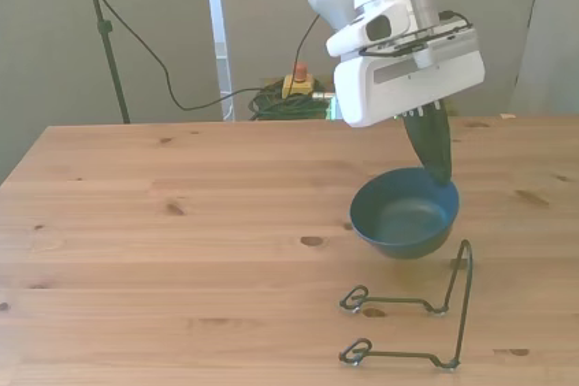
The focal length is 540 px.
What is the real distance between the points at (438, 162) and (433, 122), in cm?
4.6
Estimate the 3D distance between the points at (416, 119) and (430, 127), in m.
0.022
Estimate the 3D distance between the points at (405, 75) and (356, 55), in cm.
6.8
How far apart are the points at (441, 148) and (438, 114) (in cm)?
4.0
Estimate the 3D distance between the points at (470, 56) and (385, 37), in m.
0.138
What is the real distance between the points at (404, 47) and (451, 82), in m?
0.079
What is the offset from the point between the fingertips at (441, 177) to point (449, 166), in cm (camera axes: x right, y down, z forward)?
0.7, -1.3, -0.8
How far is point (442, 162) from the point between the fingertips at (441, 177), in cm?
2.0
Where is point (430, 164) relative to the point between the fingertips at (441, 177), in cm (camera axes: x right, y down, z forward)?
-1.6, -1.5, -0.9
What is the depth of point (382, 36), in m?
0.566
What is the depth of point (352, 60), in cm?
56.7
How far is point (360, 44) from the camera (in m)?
0.555
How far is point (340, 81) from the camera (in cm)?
58.5
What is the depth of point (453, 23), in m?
0.637
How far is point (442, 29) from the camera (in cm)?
62.6
